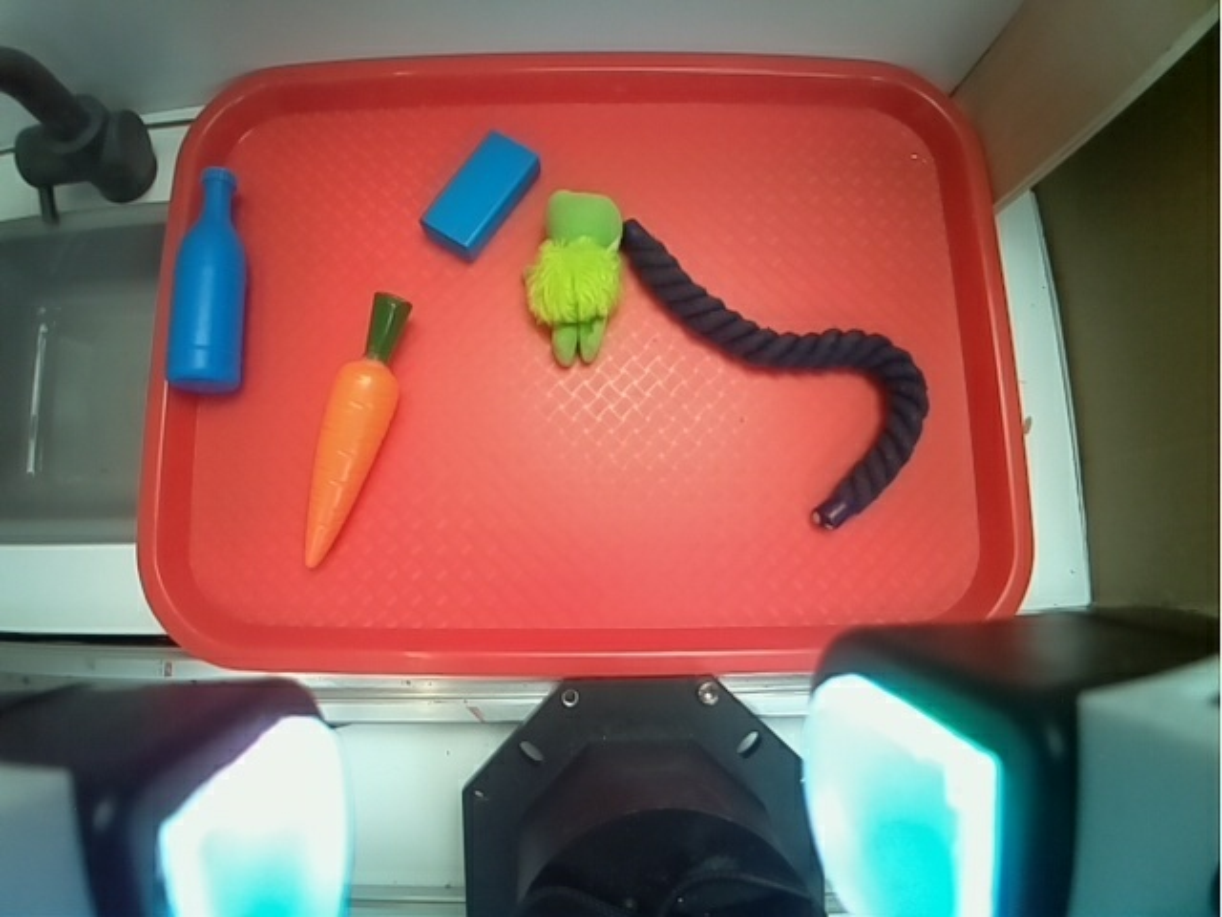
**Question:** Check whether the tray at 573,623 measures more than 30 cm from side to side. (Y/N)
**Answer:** Y.

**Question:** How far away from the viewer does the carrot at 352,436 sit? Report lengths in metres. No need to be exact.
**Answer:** 0.29 m.

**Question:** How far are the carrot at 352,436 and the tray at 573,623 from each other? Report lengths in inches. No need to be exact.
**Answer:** Close to 5 in.

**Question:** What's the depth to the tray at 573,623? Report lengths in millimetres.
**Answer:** Its depth is about 299 mm.

